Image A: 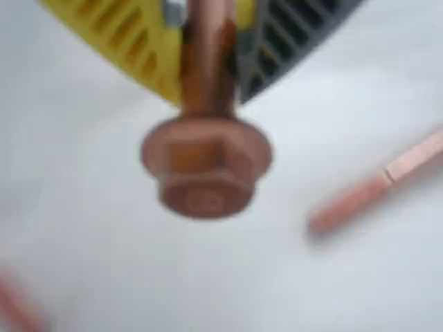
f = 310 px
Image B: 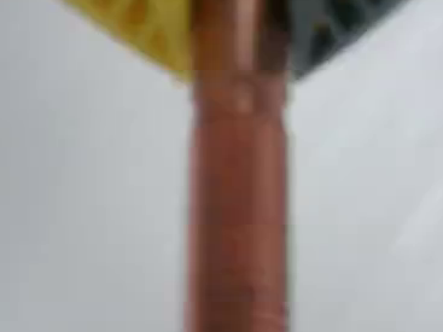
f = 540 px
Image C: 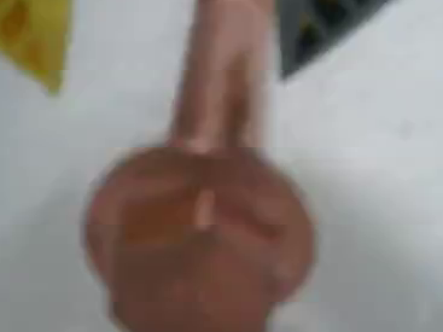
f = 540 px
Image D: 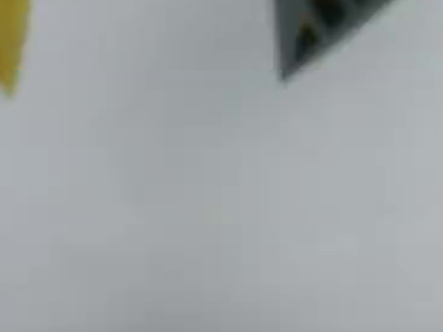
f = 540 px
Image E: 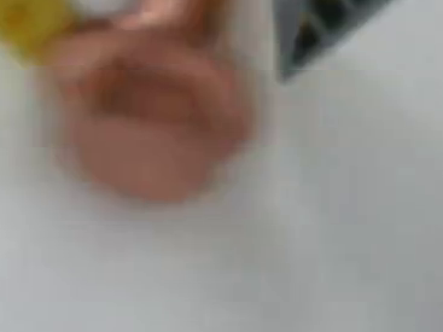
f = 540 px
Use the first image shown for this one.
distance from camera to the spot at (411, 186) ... 21.2 cm
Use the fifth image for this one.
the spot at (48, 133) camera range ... 13.9 cm
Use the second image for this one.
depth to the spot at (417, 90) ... 21.6 cm
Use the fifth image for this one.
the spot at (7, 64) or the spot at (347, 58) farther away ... the spot at (7, 64)
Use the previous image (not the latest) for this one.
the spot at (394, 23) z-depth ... 16.9 cm
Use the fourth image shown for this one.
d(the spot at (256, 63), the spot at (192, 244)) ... 6.4 cm
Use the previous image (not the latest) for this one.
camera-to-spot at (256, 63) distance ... 17.3 cm
